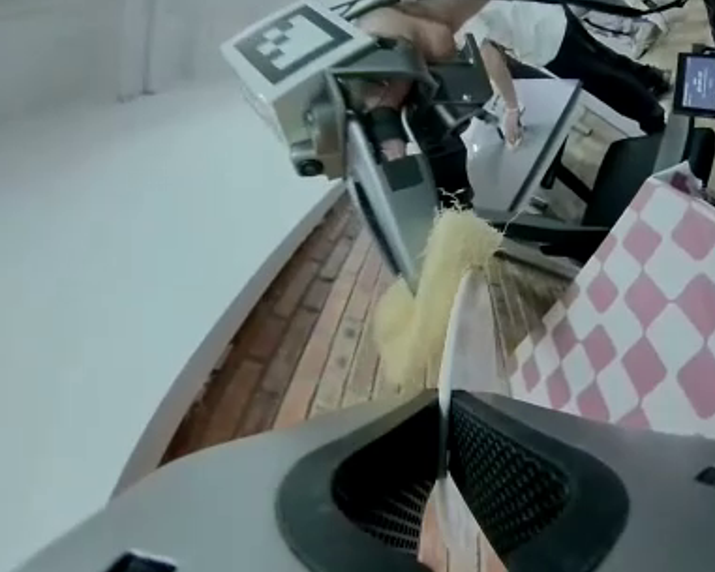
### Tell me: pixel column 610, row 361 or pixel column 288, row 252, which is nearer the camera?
pixel column 610, row 361

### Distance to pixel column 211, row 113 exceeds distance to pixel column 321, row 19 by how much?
about 46.0 inches

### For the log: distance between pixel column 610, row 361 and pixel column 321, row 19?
about 23.6 inches

